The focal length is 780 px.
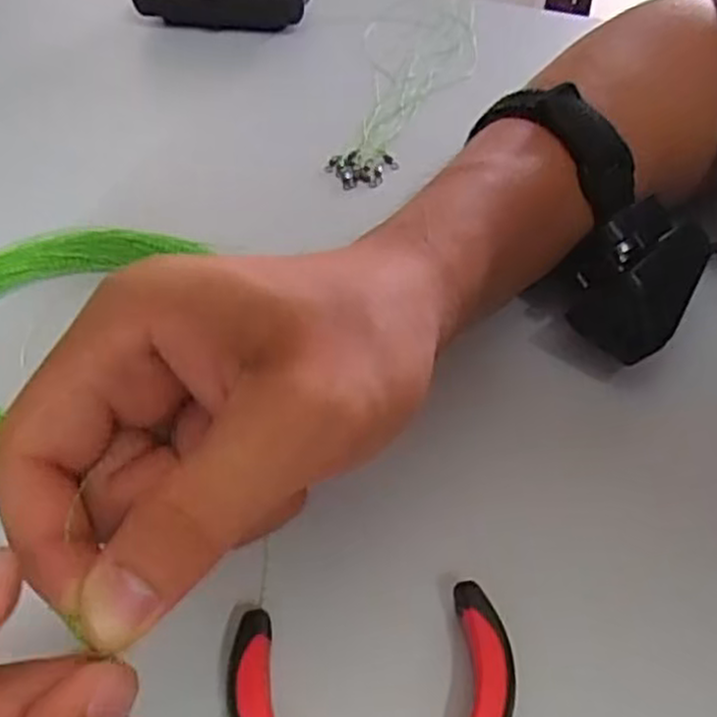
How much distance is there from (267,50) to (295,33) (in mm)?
25

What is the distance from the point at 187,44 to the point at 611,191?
0.338m

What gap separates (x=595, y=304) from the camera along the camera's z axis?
0.284m

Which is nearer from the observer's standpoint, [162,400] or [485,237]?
[162,400]

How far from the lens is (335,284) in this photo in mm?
200

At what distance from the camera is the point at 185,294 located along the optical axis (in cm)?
18.3

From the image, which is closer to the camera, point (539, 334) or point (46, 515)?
point (46, 515)

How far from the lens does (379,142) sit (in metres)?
0.396

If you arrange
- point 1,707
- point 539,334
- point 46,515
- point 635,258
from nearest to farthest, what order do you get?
point 1,707, point 46,515, point 635,258, point 539,334

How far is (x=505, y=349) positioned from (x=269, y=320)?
14.3cm

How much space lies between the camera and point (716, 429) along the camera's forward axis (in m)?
0.281

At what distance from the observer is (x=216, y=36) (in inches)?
19.59

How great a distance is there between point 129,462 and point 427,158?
25.6 cm

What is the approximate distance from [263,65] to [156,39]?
7.0 cm

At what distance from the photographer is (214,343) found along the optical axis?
7.29 inches

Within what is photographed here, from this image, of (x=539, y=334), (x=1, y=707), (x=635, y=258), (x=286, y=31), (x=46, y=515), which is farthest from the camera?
(x=286, y=31)

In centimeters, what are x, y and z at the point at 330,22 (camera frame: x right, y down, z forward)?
(-1.8, -21.8, 49.2)

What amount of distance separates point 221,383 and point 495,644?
0.098m

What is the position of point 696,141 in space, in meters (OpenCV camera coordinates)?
(0.139, -0.090, 0.311)

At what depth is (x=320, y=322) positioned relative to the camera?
0.187 m

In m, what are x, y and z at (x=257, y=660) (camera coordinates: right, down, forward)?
(-0.026, 0.078, 0.207)

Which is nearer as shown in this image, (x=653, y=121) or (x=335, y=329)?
(x=335, y=329)

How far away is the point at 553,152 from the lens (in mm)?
264
